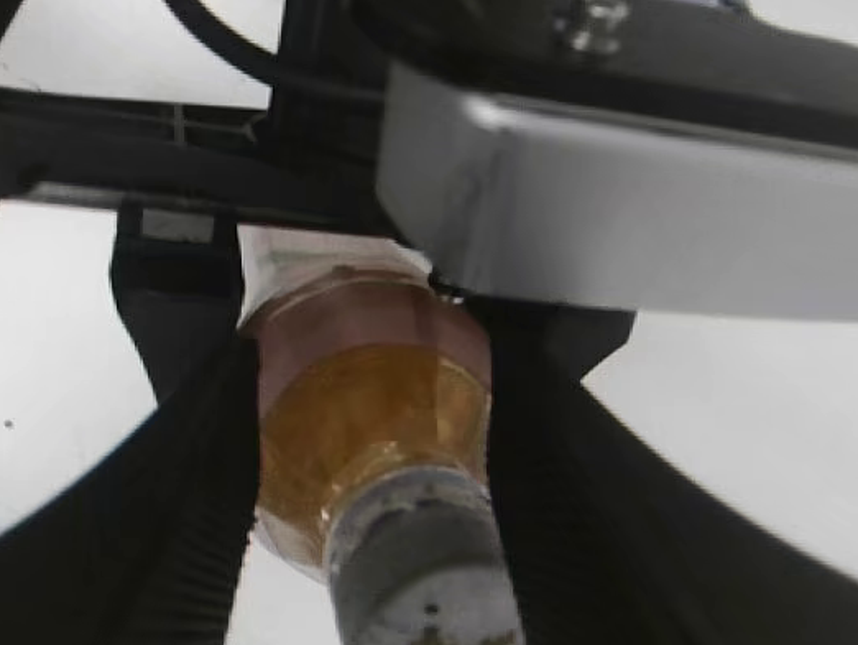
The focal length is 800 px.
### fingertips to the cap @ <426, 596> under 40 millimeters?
Yes

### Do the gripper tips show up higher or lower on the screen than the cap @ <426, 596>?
Higher

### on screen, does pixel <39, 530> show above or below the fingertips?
Below

